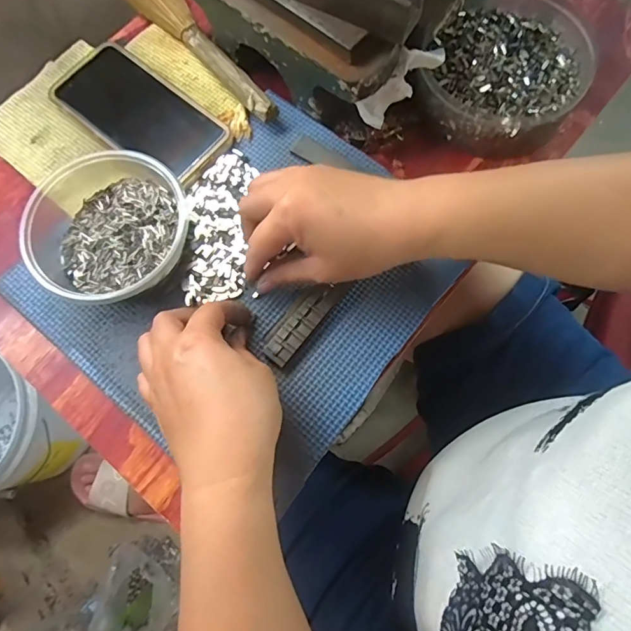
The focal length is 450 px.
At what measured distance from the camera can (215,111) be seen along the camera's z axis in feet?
1.285

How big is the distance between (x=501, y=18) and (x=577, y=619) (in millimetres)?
426

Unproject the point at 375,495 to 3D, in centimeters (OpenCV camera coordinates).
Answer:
(6.7, 20.2, 49.8)

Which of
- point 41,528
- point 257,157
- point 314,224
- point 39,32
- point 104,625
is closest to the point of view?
point 314,224

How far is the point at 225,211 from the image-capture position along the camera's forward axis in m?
0.356

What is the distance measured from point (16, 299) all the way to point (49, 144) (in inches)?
5.61

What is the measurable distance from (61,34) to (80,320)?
16.03 inches

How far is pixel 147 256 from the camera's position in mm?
334

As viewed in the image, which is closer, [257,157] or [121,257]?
[121,257]

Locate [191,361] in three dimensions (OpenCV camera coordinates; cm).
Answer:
(-6.8, 2.5, 24.9)

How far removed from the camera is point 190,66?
1.355 ft

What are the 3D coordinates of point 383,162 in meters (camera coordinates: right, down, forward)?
(0.058, -0.130, 0.382)

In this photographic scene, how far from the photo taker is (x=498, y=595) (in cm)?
18.9

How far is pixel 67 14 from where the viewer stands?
0.534 metres

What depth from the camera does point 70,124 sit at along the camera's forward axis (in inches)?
15.68

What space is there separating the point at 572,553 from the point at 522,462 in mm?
84

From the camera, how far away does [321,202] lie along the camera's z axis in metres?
0.262

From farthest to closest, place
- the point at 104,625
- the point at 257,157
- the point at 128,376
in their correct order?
the point at 104,625 → the point at 257,157 → the point at 128,376

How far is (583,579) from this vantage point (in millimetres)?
171

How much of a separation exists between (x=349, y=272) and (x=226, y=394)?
10.5cm

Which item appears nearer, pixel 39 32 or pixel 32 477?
pixel 39 32

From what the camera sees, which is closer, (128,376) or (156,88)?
(128,376)

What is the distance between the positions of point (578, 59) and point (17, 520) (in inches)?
47.18
